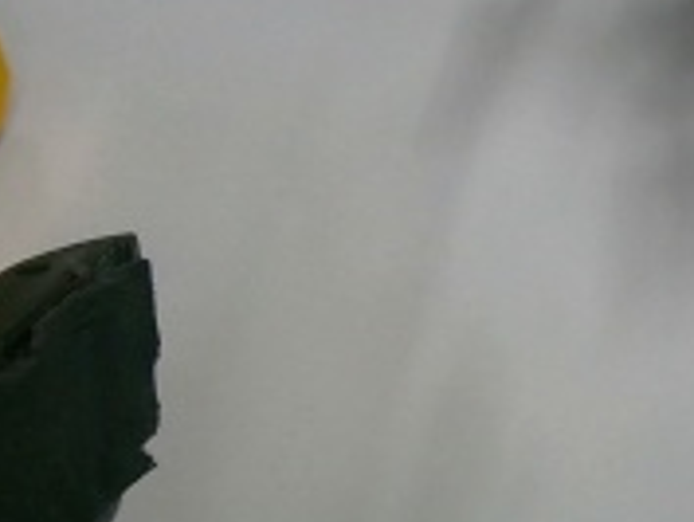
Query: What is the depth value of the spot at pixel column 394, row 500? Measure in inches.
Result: 8.6 inches.
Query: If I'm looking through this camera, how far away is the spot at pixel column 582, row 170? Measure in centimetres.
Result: 27.6 centimetres.
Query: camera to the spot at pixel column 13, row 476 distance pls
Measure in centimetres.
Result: 7.2 centimetres.
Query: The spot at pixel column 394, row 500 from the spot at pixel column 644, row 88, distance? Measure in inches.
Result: 6.9 inches.
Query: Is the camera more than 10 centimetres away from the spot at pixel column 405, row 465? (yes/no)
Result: Yes.
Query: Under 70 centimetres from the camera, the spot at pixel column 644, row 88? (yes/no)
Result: Yes.
